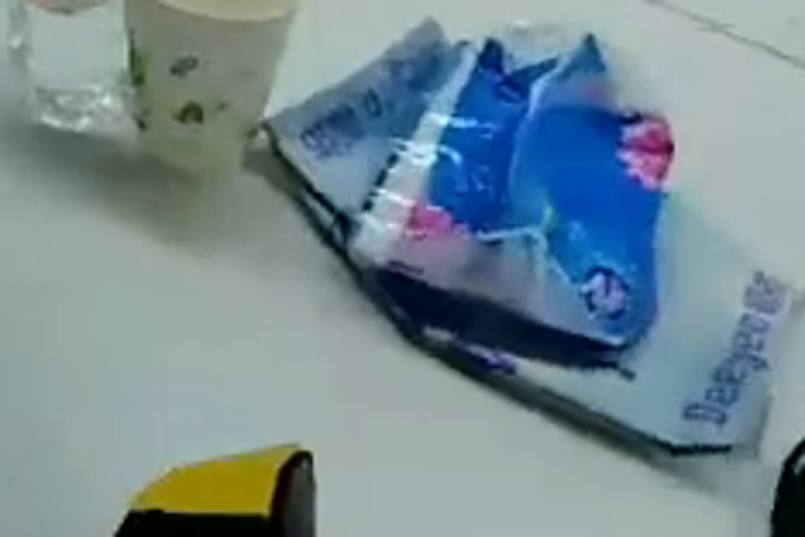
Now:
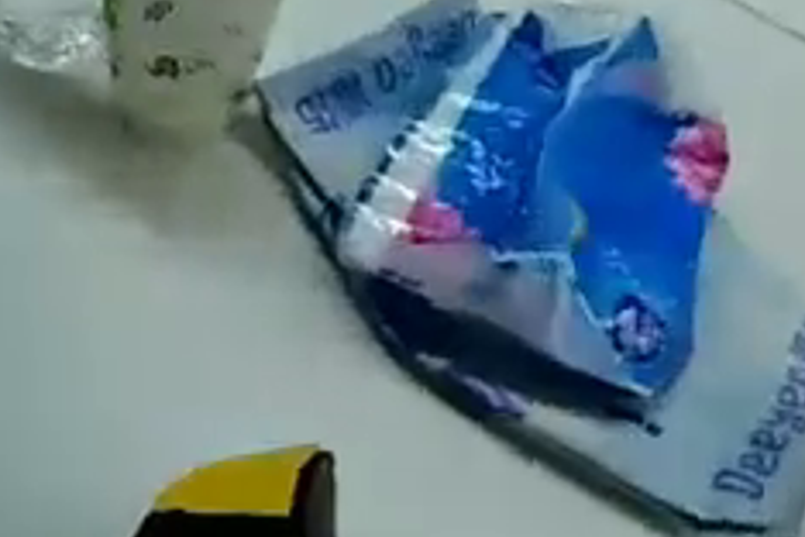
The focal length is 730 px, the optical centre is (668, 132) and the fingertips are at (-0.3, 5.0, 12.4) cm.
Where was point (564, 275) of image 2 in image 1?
[540, 248]
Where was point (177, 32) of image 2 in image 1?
[200, 83]
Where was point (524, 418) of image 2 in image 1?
[516, 372]
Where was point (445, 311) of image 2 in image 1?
[445, 291]
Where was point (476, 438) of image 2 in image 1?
[475, 393]
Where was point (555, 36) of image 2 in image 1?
[513, 58]
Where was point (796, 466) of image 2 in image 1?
[753, 395]
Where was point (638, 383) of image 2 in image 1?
[609, 336]
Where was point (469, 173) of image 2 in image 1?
[453, 180]
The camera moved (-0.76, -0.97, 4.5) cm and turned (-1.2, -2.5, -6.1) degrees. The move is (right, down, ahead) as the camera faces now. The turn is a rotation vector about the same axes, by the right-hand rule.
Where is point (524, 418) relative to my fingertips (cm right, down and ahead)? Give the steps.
Same point in image 1: (516, 372)
Lens distortion: too large to triangulate
Depth by eye ~ 18.9 cm
Right of the camera ~ -4.0 cm
Down from the camera ~ 7.9 cm
Offset = (right, down, depth) - fingertips = (-4.0, 7.9, 18.9) - (-0.3, 5.0, 12.4) = (-3.7, 2.9, 6.5) cm
Between the fingers? no
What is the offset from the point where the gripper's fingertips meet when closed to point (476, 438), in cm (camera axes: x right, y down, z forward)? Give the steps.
Same point in image 1: (475, 393)
Lens distortion: too large to triangulate
Depth by eye ~ 18.8 cm
Right of the camera ~ -5.4 cm
Down from the camera ~ 8.6 cm
Offset = (right, down, depth) - fingertips = (-5.4, 8.6, 18.8) - (-0.3, 5.0, 12.4) = (-5.1, 3.6, 6.4) cm
Between the fingers? no
